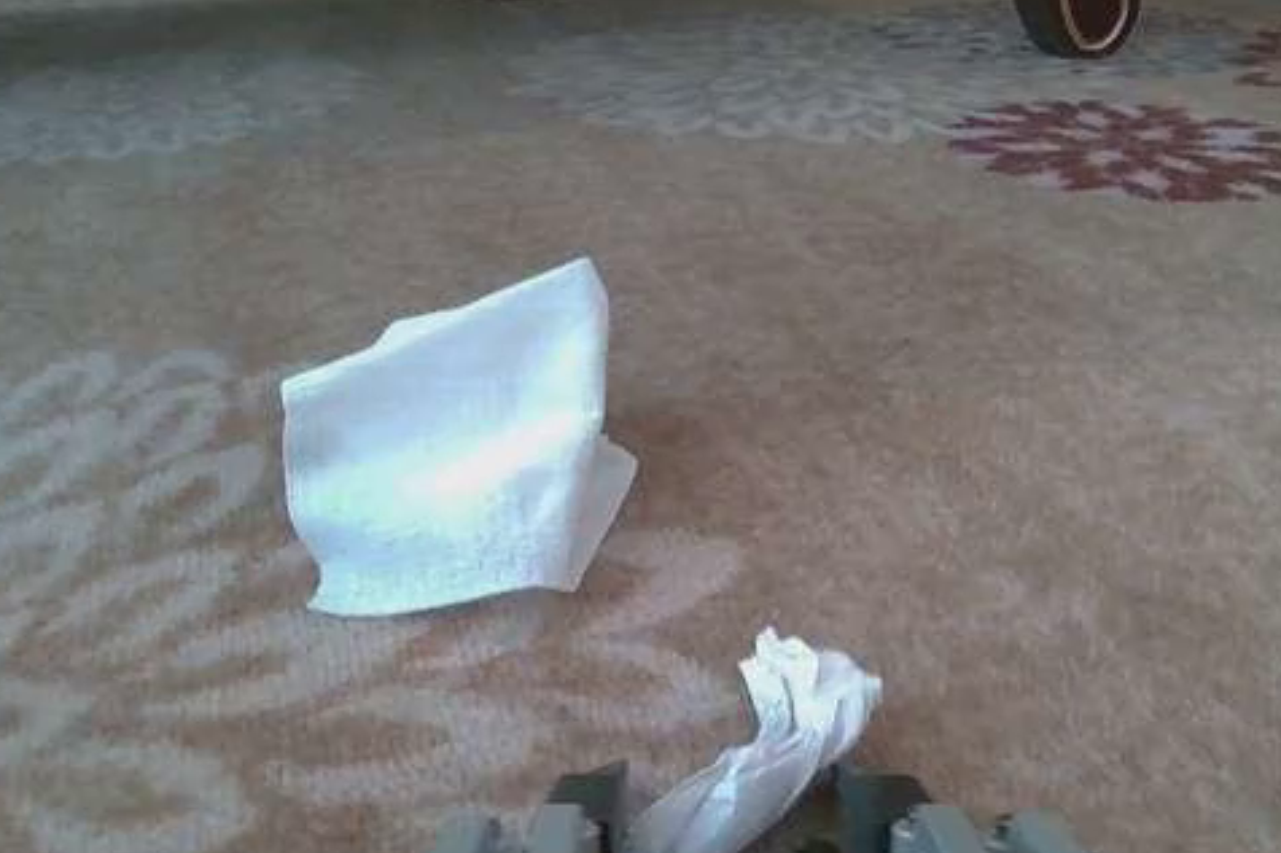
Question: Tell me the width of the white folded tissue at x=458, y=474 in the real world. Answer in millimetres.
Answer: My estimate is 88 mm.

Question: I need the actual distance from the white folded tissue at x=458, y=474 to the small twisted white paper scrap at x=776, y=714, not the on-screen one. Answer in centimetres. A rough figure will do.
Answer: I'd say 11 cm.

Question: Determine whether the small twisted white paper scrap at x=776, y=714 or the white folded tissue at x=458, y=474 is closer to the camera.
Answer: Closer: the small twisted white paper scrap

